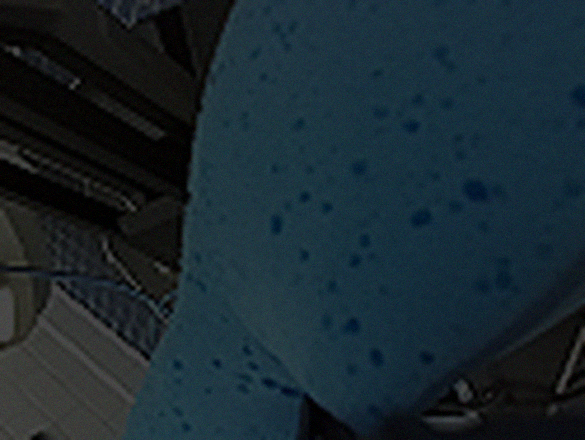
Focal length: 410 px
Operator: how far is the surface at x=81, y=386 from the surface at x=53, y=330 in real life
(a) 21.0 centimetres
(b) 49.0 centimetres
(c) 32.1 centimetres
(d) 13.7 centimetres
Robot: (a) 21.0 centimetres
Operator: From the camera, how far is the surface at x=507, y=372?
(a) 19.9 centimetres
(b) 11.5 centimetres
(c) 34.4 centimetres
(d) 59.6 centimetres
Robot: (c) 34.4 centimetres
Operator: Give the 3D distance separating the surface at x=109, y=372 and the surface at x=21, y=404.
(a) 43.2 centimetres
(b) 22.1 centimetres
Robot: (b) 22.1 centimetres
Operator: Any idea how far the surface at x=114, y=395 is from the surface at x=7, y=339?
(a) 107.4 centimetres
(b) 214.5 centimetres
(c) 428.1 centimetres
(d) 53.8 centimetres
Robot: (d) 53.8 centimetres
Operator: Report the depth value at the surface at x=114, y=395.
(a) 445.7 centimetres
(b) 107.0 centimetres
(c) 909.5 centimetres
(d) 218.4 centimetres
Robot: (b) 107.0 centimetres
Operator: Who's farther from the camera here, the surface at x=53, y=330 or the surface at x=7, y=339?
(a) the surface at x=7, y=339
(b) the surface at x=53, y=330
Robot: (b) the surface at x=53, y=330
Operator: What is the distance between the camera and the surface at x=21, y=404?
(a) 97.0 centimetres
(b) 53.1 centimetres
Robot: (a) 97.0 centimetres
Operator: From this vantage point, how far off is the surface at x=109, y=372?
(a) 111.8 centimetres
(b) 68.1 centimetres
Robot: (a) 111.8 centimetres
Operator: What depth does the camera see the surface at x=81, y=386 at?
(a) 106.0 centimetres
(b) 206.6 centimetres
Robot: (a) 106.0 centimetres
